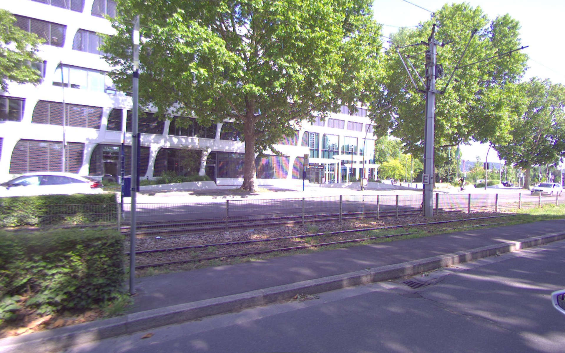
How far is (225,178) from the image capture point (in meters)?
35.2

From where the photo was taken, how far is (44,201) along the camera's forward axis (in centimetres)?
833

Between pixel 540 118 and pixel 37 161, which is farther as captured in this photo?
pixel 540 118

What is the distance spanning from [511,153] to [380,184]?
93.1 ft

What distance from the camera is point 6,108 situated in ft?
83.5

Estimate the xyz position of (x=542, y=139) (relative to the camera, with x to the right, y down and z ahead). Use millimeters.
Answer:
(47173, -6861, 52953)

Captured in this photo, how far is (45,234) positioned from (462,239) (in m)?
10.4

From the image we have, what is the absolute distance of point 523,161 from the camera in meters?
49.2

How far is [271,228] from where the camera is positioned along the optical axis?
8.18 m

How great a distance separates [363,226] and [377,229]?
446 millimetres

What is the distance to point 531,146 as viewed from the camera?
50063 mm

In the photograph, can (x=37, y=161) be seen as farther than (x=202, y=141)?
No

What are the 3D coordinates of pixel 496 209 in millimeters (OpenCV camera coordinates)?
(10450, 1462, 14316)

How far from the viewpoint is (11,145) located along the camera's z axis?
2565 centimetres

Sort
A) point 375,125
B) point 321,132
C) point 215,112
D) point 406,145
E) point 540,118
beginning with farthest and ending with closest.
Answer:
1. point 321,132
2. point 540,118
3. point 375,125
4. point 406,145
5. point 215,112

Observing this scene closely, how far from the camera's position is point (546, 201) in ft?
58.6

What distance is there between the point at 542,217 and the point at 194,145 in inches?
1196

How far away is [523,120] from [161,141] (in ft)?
189

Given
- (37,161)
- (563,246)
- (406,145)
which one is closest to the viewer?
(563,246)

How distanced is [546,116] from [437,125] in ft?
94.4

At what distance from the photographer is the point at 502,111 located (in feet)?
94.4

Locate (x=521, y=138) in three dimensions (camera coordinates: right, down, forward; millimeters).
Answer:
(40992, -6763, 50237)

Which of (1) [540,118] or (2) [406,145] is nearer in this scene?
(2) [406,145]
